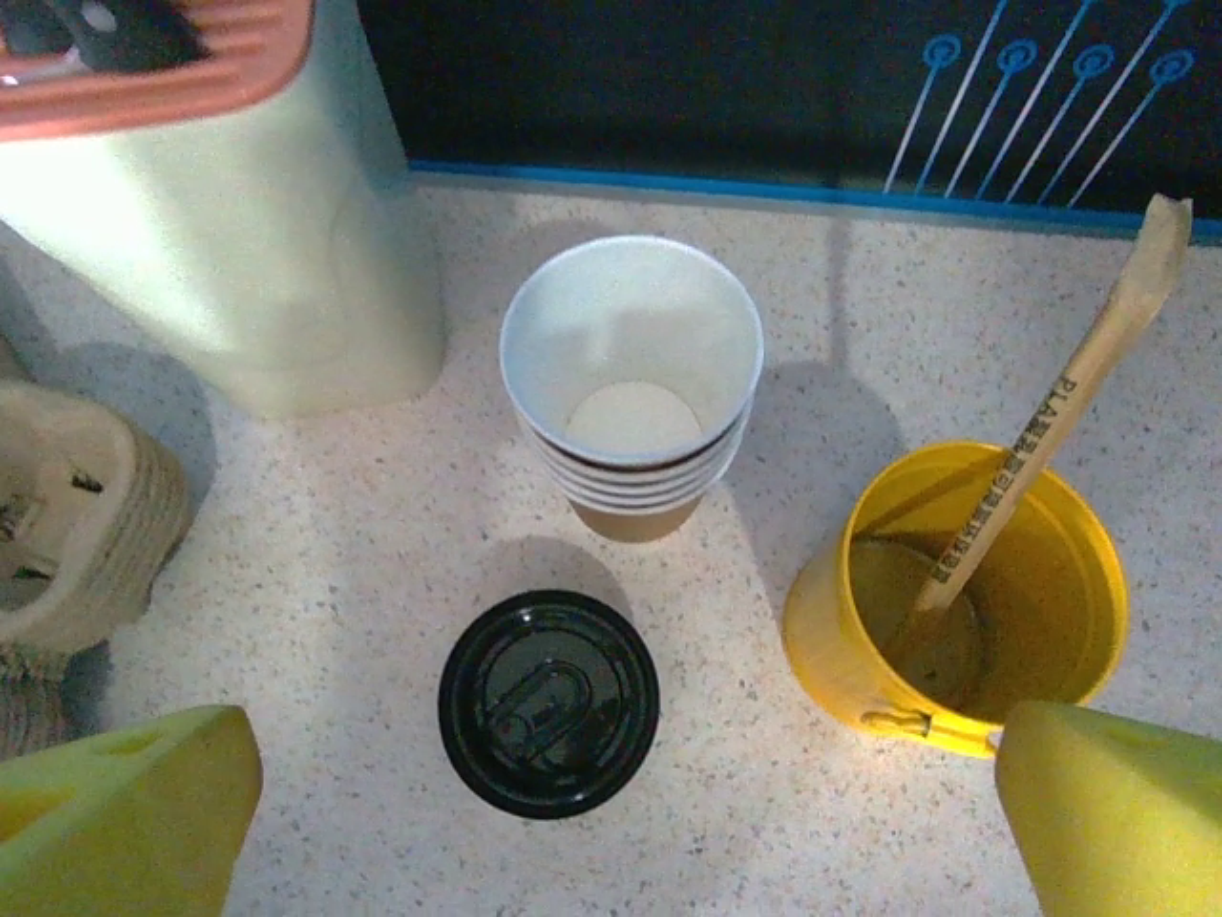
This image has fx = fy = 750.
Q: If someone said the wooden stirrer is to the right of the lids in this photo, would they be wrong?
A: No
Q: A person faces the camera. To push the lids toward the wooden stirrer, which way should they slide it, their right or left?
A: Left
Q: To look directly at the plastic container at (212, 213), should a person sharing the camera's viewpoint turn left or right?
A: Left
